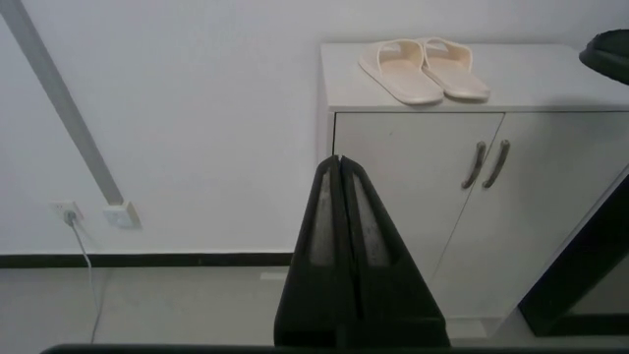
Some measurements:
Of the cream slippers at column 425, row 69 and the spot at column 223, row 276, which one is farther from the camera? The spot at column 223, row 276.
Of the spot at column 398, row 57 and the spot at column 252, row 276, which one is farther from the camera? The spot at column 252, row 276.
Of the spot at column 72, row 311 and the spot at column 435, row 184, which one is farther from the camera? The spot at column 72, row 311.
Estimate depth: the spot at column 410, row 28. 24.5 in.
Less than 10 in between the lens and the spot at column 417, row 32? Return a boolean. False
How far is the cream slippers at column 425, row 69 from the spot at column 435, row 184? 7.0 in.
